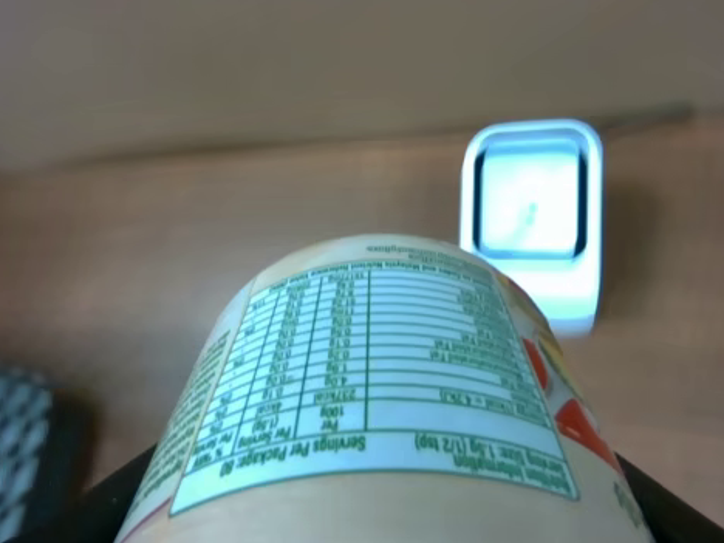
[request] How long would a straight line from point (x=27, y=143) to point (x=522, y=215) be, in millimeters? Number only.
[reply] 603
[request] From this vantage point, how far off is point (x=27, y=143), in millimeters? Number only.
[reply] 623
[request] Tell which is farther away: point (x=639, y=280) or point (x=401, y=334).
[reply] point (x=639, y=280)
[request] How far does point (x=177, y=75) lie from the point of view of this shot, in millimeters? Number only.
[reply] 453
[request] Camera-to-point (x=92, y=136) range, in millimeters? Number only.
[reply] 581
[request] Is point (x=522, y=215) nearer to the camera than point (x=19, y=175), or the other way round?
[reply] point (x=522, y=215)
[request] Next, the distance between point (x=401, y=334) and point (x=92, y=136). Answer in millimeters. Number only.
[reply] 616
